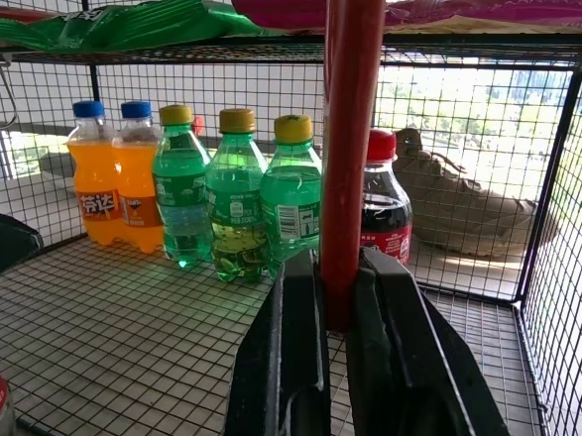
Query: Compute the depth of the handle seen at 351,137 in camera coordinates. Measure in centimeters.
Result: Approximately 6.8 cm
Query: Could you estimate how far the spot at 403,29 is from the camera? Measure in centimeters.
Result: Approximately 13.9 cm
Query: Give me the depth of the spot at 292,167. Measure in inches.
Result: Approximately 12.2 in
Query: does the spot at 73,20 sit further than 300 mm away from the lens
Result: No
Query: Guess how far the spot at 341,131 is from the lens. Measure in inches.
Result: Approximately 2.7 in
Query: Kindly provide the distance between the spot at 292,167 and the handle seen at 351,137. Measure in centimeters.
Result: Approximately 24.3 cm
